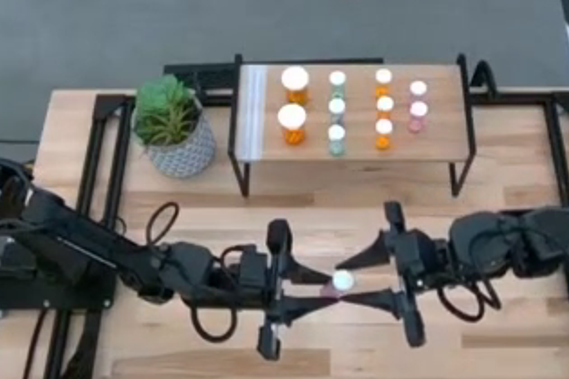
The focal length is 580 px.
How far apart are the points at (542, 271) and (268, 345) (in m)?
0.343
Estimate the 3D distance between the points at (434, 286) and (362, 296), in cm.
10.4
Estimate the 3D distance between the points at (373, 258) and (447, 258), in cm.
10.3
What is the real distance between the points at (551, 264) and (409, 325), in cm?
18.4
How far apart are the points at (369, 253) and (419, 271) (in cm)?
10.6
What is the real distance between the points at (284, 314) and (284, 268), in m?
0.068
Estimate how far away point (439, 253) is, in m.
0.703
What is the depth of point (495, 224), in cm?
63.0
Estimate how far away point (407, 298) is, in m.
0.710
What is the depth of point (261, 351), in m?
0.714
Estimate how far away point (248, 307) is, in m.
0.769
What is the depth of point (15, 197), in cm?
72.9
